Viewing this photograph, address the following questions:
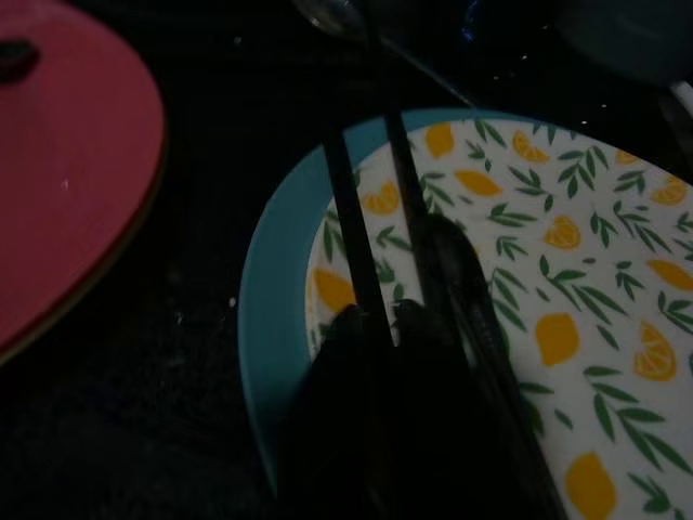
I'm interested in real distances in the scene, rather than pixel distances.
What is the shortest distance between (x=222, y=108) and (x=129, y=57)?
0.141 feet

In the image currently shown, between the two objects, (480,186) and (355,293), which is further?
(480,186)

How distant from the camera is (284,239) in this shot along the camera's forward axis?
0.135 m

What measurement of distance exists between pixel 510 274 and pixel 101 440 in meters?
0.131

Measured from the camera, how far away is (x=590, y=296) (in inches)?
5.89

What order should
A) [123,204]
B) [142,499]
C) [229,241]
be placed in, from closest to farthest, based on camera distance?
[142,499] → [123,204] → [229,241]

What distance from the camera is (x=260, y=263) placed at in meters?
0.128

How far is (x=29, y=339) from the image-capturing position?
10.6cm

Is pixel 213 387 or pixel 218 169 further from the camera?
pixel 218 169

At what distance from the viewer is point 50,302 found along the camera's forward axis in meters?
0.109

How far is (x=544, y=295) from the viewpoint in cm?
14.6

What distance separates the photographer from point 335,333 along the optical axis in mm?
97

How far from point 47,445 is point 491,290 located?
0.435ft

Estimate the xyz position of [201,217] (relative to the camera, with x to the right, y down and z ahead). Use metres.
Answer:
(-0.055, -0.015, 0.164)

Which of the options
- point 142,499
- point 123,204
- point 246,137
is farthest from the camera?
point 246,137

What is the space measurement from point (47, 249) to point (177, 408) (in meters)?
0.058

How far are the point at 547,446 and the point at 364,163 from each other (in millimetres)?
104

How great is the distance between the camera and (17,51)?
18.1 centimetres

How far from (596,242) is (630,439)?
76 mm

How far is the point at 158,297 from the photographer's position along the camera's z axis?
0.141m

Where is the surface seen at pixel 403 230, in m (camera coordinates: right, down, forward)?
(0.017, -0.009, 0.140)

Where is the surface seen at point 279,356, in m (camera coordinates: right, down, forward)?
(-0.018, 0.025, 0.113)

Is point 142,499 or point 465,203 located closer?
point 142,499
